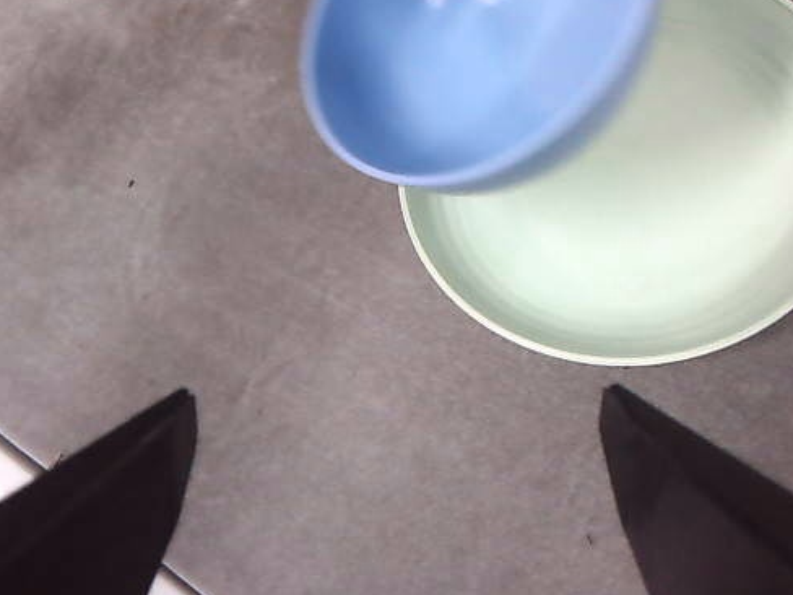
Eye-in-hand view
- Would you need to subtract from the green plate at (x=712, y=205)'s x-coordinate to reach the centre's x? Format: JSON
- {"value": "yes"}
- Suppose the planner mirrors the frame horizontally. Which side, left or right, holds the green plate at (x=712, y=205)? Format: JSON
- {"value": "left"}
